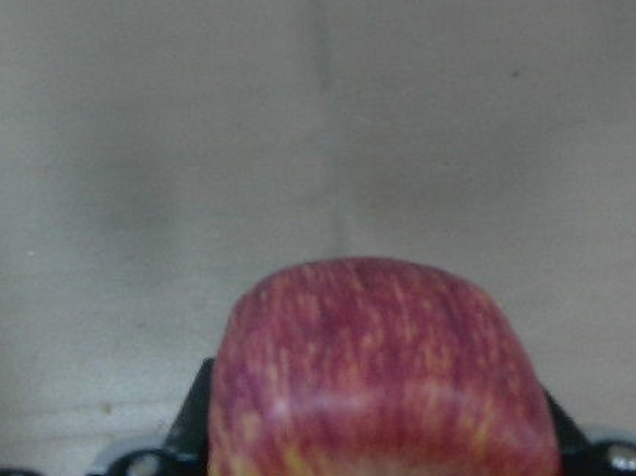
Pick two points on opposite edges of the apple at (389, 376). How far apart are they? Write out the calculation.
Actual span: about 6.1 cm
Opposite edges: (213, 376), (535, 376)
Span in pixels = 535 - 213 = 322 px
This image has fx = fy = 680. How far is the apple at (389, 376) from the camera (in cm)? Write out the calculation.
Distance from the camera = focal length * actual span / span in pixels = 680 * 6.1 / 322 = 12.9 cm
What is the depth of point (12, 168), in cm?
23.8
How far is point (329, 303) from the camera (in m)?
0.14
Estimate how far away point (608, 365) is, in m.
0.24
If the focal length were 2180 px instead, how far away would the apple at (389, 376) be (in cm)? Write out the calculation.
Distance from the camera = focal length * actual span / span in pixels = 2180 * 6.1 / 322 = 41.3 cm
